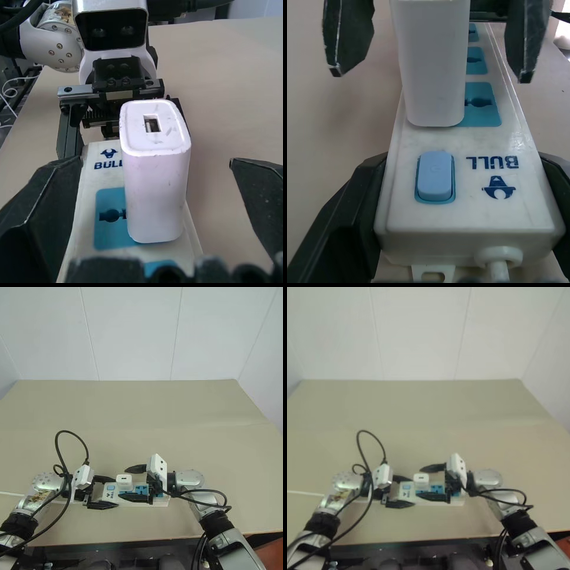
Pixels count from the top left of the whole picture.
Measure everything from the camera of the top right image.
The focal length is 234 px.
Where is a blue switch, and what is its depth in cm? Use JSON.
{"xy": [435, 175], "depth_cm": 7.5}
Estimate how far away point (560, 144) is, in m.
0.128
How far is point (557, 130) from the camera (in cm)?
13.5
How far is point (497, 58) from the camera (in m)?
0.138
